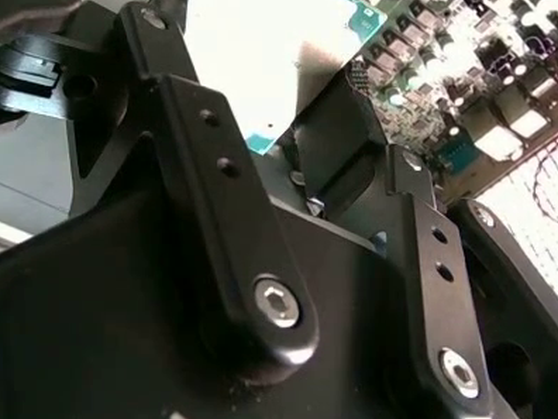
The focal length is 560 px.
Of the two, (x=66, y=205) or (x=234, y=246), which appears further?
(x=66, y=205)

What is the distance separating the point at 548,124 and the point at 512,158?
27 millimetres

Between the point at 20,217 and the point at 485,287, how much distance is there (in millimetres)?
160

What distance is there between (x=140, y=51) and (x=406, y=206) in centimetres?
6.1

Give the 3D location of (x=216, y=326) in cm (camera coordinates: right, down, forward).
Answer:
(-0.8, 1.4, 6.9)

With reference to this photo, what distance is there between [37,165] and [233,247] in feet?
0.60

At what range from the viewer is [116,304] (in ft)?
0.22

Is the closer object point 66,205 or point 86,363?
point 86,363

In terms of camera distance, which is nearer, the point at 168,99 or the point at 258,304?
the point at 258,304

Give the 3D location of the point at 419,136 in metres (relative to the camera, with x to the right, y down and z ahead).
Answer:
(0.088, -0.047, 0.365)

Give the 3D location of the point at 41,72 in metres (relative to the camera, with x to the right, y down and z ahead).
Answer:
(-0.049, -0.028, 0.109)

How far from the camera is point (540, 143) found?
33.0cm

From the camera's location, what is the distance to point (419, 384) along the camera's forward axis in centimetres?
8.0

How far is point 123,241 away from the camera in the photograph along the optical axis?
76 mm

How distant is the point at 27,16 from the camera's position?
0.09 meters

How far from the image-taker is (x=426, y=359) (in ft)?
0.27

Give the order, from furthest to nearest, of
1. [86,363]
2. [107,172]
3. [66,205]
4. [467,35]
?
[467,35], [66,205], [107,172], [86,363]

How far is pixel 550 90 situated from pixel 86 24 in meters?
0.29

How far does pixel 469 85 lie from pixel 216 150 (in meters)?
0.29

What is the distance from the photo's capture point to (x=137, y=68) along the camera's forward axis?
0.10 metres

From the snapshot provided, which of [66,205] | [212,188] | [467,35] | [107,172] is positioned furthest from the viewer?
[467,35]

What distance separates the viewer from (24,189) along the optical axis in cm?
21.4

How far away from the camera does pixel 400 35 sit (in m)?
0.31
